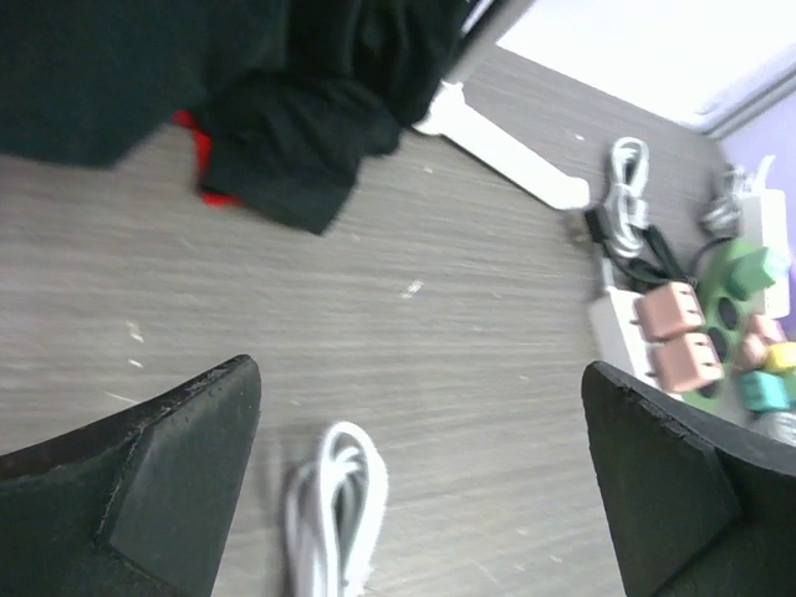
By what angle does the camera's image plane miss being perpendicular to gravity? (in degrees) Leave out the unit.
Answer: 39
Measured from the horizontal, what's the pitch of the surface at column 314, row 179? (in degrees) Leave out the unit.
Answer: 9
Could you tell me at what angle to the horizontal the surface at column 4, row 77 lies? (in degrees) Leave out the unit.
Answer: 88
